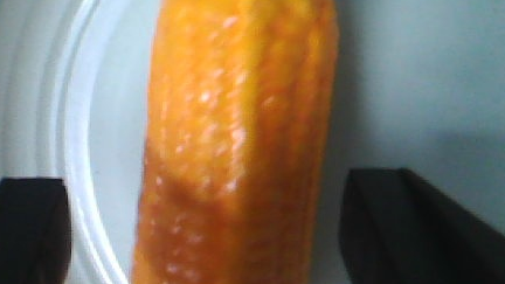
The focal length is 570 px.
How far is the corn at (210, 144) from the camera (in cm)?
13.7
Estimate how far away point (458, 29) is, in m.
0.147
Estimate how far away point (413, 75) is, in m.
0.152
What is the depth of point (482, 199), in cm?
14.4
